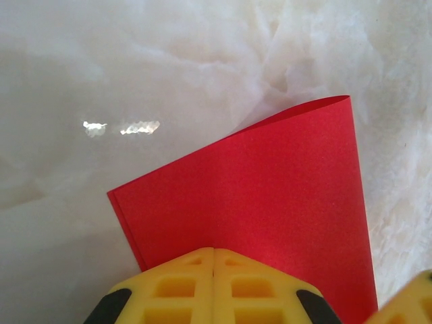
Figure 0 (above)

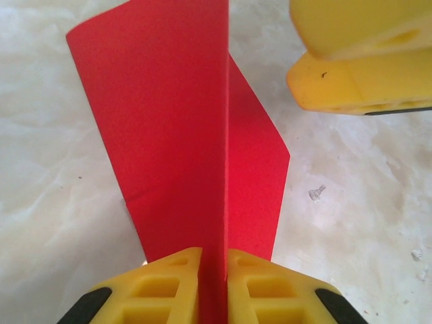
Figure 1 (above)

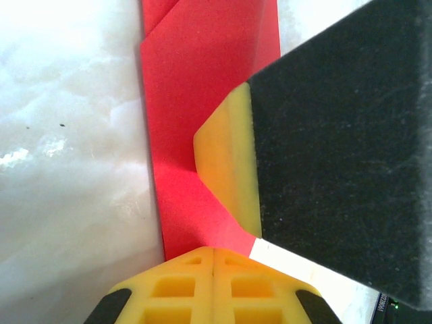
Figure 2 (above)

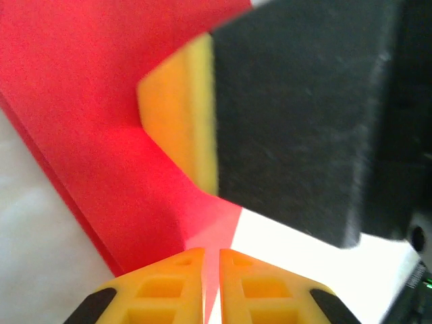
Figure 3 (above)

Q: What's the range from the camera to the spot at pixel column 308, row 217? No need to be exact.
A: 5 centimeters
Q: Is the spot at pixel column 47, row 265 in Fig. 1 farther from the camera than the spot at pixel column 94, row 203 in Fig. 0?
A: Yes
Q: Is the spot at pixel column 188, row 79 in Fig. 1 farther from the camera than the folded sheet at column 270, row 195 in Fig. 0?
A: Yes
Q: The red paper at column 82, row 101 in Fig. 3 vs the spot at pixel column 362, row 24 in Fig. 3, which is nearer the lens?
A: The spot at pixel column 362, row 24 in Fig. 3
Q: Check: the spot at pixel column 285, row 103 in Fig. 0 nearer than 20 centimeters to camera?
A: Yes
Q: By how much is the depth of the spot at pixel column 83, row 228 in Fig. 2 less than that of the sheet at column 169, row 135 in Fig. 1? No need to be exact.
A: 6 centimeters
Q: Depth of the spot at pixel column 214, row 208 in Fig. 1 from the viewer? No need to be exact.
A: 12 centimeters
